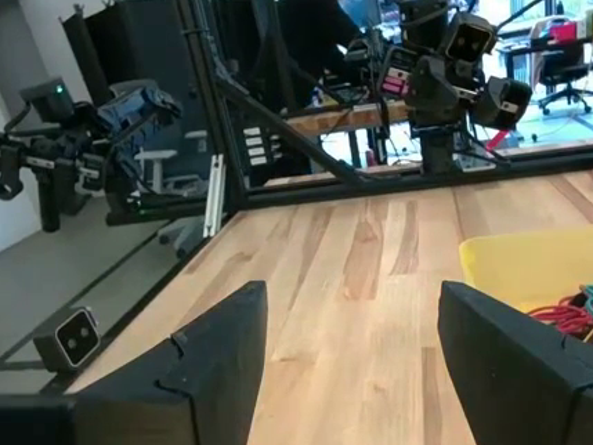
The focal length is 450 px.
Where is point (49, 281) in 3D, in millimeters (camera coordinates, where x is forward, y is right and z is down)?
(2909, -1560, 372)

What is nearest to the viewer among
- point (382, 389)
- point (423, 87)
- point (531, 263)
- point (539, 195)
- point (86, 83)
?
point (382, 389)

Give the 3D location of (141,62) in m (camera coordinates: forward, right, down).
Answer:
(3.174, -1.064, -1.102)

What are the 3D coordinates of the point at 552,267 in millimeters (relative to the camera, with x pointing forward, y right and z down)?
(383, 225, 39)

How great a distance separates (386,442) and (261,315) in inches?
9.28

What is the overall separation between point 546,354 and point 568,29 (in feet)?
15.30

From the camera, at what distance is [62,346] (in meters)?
0.43

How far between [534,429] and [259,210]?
2.472 feet

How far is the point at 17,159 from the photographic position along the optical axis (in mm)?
737

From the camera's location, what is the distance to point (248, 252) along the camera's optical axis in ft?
2.10

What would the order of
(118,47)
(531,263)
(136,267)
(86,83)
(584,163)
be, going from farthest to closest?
(86,83), (118,47), (136,267), (584,163), (531,263)

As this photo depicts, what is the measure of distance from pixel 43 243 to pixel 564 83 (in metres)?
4.70

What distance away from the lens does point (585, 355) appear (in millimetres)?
66

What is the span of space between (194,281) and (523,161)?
54.4 centimetres

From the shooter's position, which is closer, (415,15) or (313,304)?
(313,304)

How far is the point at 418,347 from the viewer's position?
36.9 centimetres

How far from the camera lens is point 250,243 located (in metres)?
0.67

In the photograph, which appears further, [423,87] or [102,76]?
[102,76]

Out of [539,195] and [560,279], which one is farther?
[539,195]

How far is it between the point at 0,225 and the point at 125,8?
6.508 feet

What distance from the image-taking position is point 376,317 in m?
0.42

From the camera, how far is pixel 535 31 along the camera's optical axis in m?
3.85

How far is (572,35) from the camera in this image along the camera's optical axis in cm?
375.6
